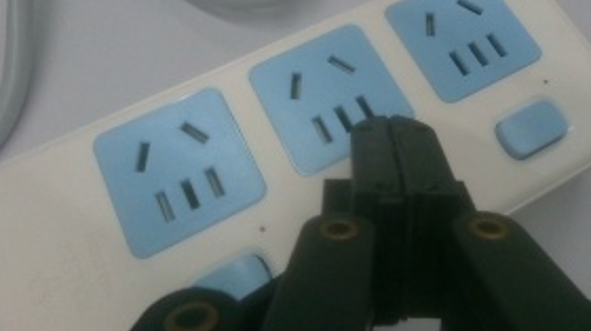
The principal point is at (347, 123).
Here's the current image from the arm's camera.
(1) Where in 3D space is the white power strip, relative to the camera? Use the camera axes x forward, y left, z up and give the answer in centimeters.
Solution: [11.0, 4.1, -1.6]
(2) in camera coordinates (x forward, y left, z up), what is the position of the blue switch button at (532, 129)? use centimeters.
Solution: [11.8, -4.8, -0.1]
